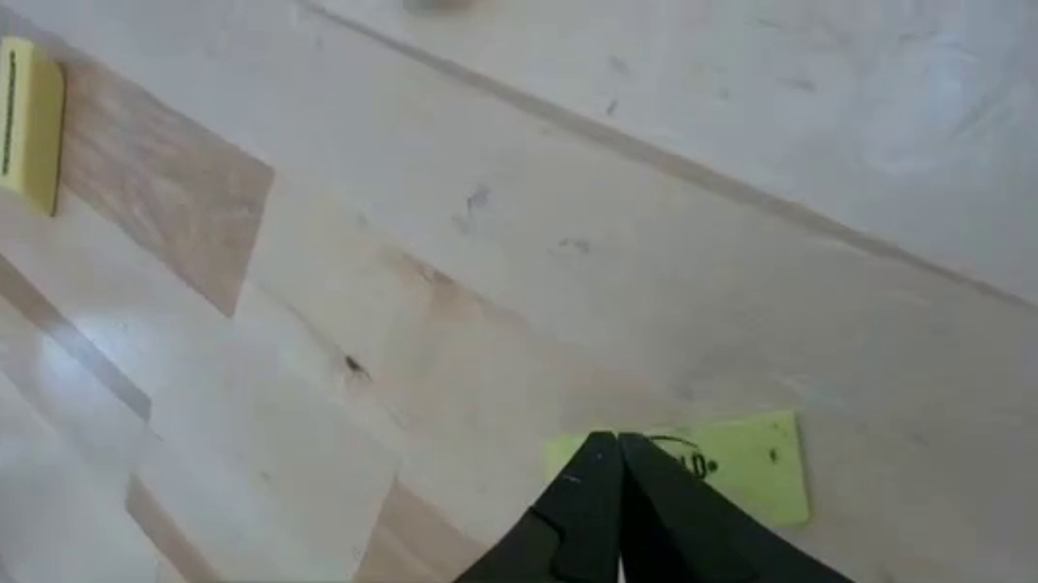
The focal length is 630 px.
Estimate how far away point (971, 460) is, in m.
0.098
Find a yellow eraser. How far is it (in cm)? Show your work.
Position in the image: (30, 74)
Opposite edges: (24, 197), (33, 46)
Apparent size = sqrt((33 - 24)**2 + (197 - 46)**2) = 151 px
Actual size ~ 5.1 cm
Distance = focal length * actual size / apparent size = 630 * 5.1 / 151 = 21.3 cm
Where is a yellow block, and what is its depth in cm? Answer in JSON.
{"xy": [740, 454], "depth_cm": 11.5}
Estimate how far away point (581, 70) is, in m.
0.126
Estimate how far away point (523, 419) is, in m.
0.137
